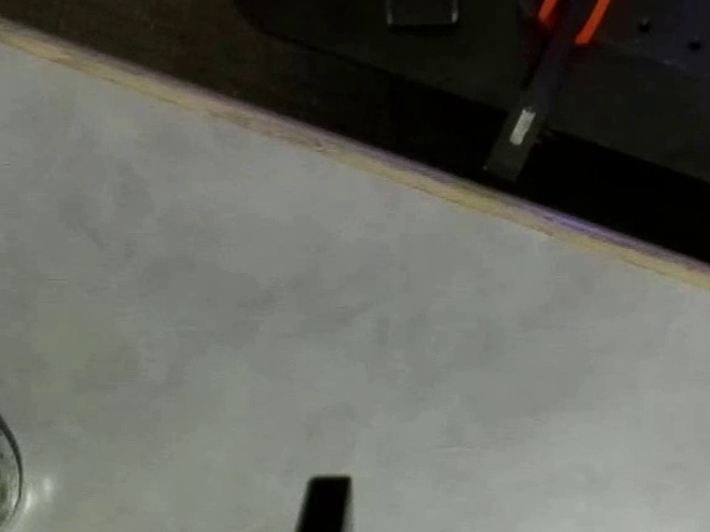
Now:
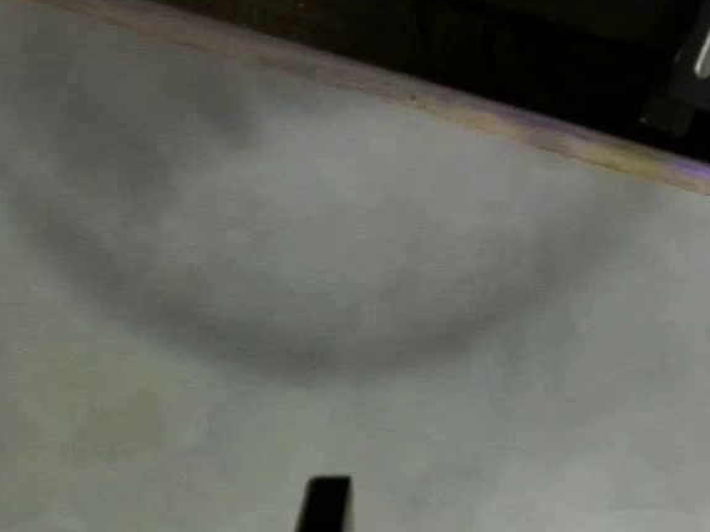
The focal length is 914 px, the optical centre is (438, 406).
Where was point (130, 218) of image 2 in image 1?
[118, 221]
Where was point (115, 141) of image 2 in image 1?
[109, 165]
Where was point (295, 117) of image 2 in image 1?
[235, 155]
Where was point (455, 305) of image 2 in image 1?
[343, 295]
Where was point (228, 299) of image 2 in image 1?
[185, 282]
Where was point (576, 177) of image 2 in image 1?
[432, 208]
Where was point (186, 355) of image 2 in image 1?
[155, 319]
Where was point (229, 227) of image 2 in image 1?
[187, 230]
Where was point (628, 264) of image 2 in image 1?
[467, 272]
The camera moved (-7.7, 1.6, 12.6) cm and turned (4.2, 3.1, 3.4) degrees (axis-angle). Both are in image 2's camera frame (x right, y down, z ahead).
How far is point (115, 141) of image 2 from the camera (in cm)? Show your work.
Match in image 1: (109, 165)
Lens distortion: small
Corrected for the turn = (109, 165) rotated by (-4.2, -3.1, -3.4) degrees = (46, 252)
Parallax in y = 252 - 141 = 111 px
Pixels from centre = 252 - 406 = -154 px
Depth = (focal length · move down - pixels from centre · move ahead) / parallax = (914 · 1.6 - (-154) · 12.6) / 111 = (1462.4 - (-1940.4)) / 111 = 3402.8 / 111 = 30.7 cm
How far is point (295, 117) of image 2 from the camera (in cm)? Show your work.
Match in image 1: (235, 155)
Lens distortion: small
Corrected for the turn = (235, 155) rotated by (-4.2, -3.1, -3.4) degrees = (174, 237)
Parallax in x = 174 - 295 = -121 px
Pixels from centre = 174 - 438 = -264 px
Depth = (focal length · move right - pixels from centre · move ahead) / parallax = (914 · (-7.7) - (-264) · 12.6) / (-121) = (-7037.8 - (-3326.4)) / (-121) = -3711.4 / (-121) = 30.7 cm
